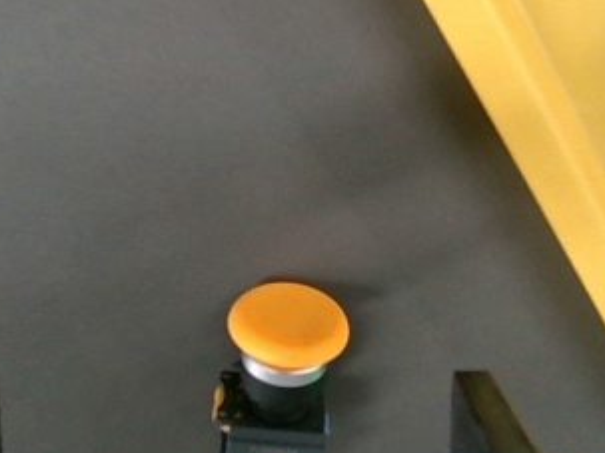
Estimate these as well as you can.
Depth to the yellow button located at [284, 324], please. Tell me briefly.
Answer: About 24.9cm from the camera.
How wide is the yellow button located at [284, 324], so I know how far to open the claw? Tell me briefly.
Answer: About 3.9cm across.
